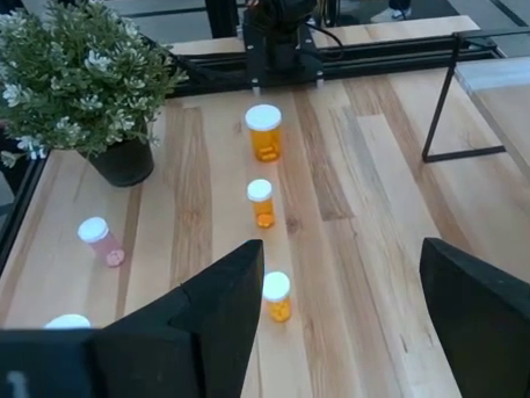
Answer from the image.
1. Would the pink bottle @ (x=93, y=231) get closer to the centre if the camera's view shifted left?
yes
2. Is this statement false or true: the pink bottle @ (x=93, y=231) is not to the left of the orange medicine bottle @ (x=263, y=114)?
false
